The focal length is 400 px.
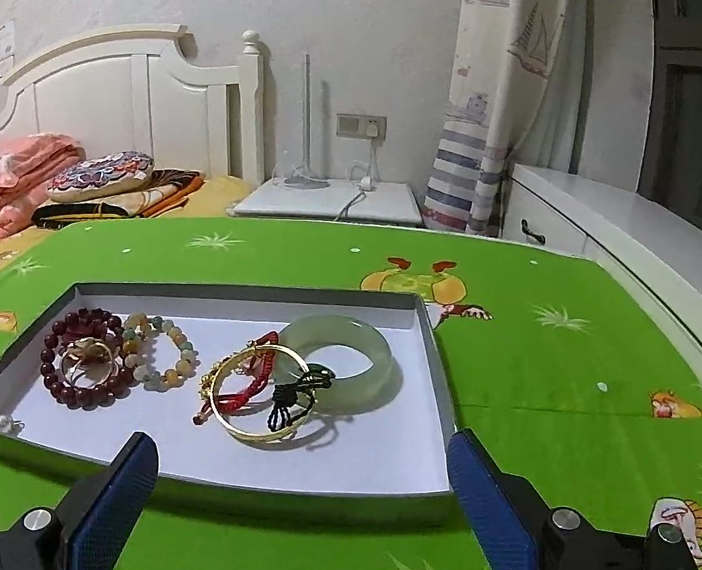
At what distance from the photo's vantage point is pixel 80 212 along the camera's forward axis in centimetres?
96.5

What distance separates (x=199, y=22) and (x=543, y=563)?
5.278ft

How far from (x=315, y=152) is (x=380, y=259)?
3.522 feet

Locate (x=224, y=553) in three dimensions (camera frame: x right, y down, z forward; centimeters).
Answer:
(-5.3, 11.7, 14.2)

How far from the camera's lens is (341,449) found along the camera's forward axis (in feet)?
0.659

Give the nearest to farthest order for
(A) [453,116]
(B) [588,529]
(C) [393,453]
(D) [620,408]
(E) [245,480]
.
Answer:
(B) [588,529]
(E) [245,480]
(C) [393,453]
(D) [620,408]
(A) [453,116]

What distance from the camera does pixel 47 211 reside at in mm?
994

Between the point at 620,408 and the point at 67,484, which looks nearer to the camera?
the point at 67,484

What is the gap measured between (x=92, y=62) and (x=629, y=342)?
70.60 inches

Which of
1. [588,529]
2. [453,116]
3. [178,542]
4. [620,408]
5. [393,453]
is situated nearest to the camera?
[588,529]

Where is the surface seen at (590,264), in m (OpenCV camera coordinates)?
(0.325, -0.036, 0.478)

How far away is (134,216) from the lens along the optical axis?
1001 millimetres

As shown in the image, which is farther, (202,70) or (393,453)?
(202,70)

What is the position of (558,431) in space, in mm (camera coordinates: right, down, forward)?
(134, 87, 218)

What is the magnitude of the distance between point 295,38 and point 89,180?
0.822 meters

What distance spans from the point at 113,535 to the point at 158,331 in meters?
0.233

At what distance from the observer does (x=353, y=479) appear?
18.4cm

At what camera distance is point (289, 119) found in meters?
1.335

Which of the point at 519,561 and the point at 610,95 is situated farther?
the point at 610,95

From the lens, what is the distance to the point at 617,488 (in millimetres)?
177

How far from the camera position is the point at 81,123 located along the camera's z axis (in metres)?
1.297

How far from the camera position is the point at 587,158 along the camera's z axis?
0.860 meters

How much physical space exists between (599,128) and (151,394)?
1.073m
